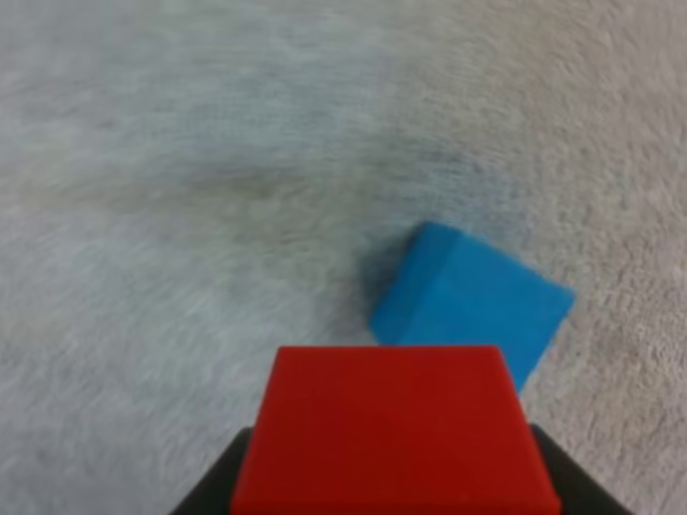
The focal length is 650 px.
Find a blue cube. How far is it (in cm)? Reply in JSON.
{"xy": [471, 302], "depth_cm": 18.4}
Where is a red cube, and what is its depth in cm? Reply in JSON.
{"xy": [396, 428], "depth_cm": 8.8}
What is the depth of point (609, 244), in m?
0.231
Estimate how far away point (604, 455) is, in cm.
25.0
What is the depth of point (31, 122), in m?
0.194
